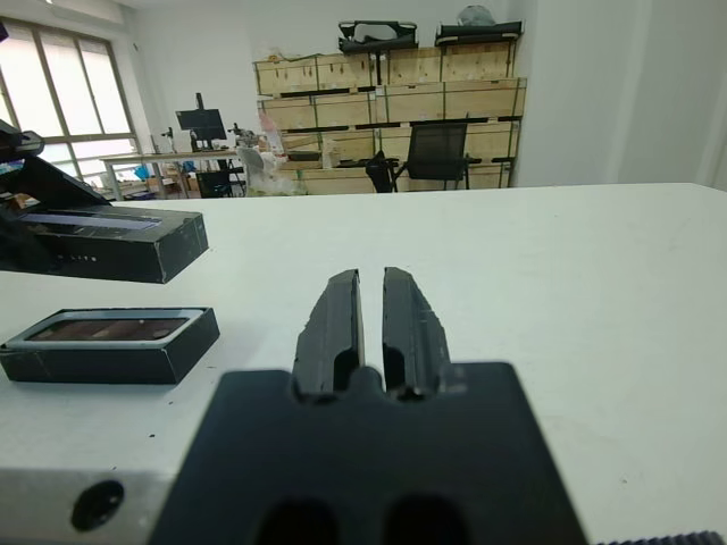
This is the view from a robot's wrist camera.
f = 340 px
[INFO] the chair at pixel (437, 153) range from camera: 236.6 cm
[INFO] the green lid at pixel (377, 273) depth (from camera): No green lid in view
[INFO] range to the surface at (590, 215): 46.5 cm
